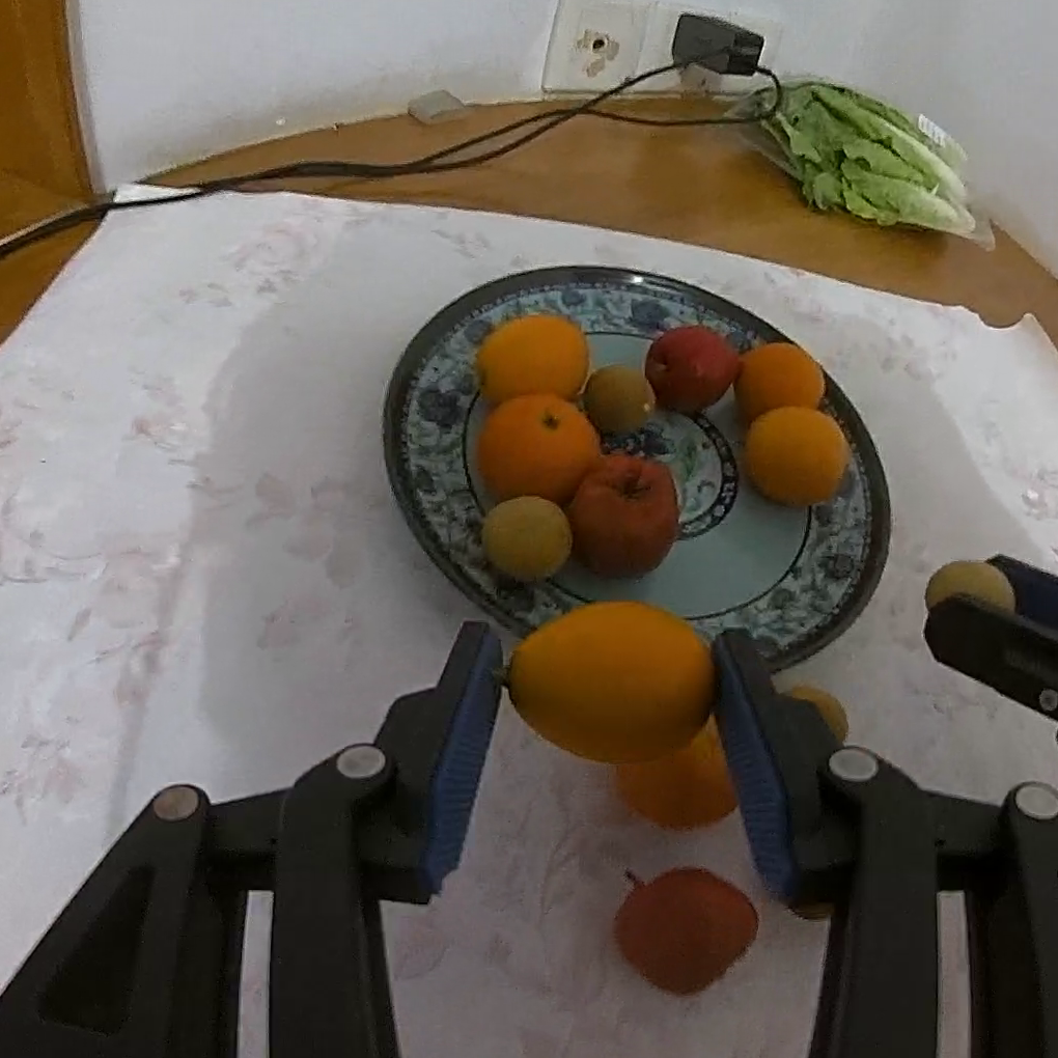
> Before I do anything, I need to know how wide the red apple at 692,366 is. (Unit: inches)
1.2 inches
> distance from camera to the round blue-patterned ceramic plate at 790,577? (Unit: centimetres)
20.0 centimetres
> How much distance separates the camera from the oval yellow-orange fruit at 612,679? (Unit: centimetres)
10.5 centimetres
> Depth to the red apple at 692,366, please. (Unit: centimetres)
21.8 centimetres
